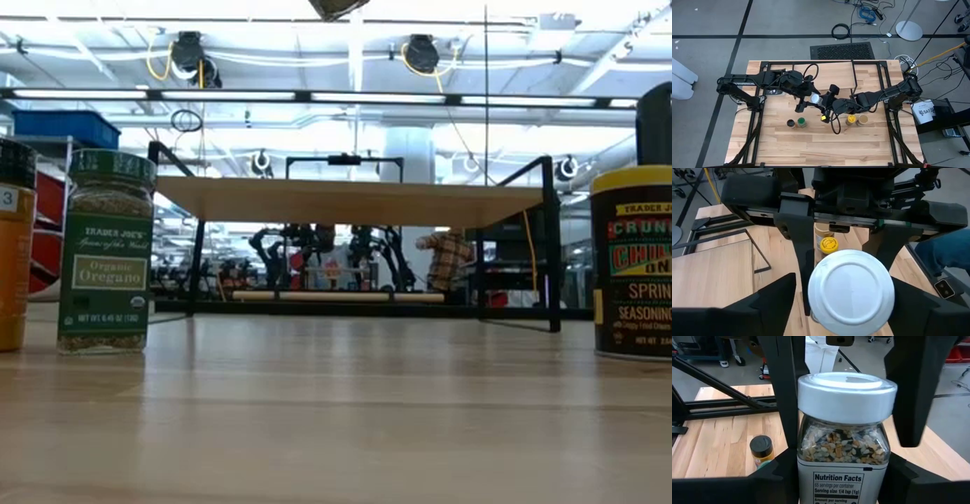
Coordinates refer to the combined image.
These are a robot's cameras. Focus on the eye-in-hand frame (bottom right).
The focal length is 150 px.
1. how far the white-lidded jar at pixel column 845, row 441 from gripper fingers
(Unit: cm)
Approximately 4.7 centimeters.
